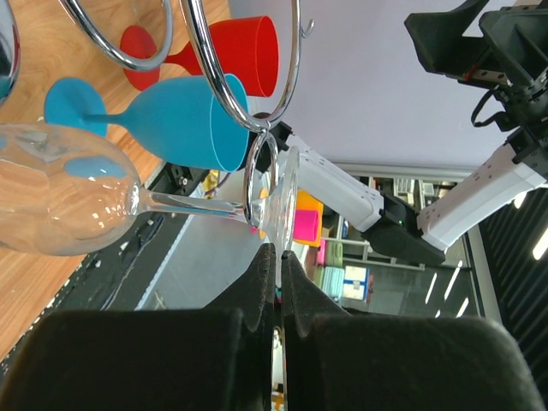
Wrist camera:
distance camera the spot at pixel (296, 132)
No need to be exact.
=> Approx. 87 centimetres.
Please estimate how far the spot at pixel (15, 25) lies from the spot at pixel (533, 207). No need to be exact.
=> Approx. 416 centimetres.
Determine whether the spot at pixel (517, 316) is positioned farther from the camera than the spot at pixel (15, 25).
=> Yes.
